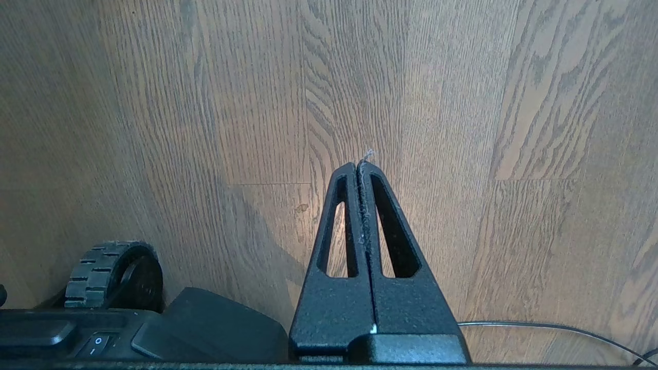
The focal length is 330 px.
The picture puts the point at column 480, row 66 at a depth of 39.9cm.
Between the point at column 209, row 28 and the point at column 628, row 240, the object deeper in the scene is the point at column 628, row 240.
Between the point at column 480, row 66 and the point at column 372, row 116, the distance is 14.2cm.
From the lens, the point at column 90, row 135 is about 45.7cm away.
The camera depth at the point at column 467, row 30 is 38.4cm.
